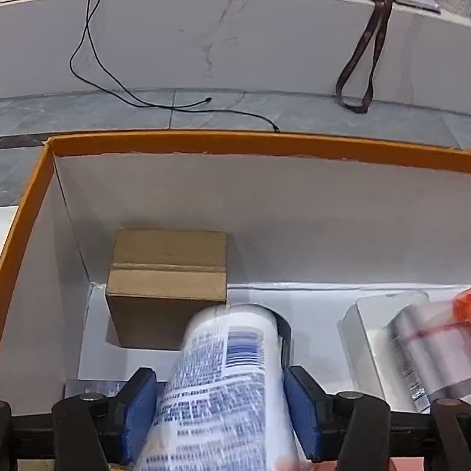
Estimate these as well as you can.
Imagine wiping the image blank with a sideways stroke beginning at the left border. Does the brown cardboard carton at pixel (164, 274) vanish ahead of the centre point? yes
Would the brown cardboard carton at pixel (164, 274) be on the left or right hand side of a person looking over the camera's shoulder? left
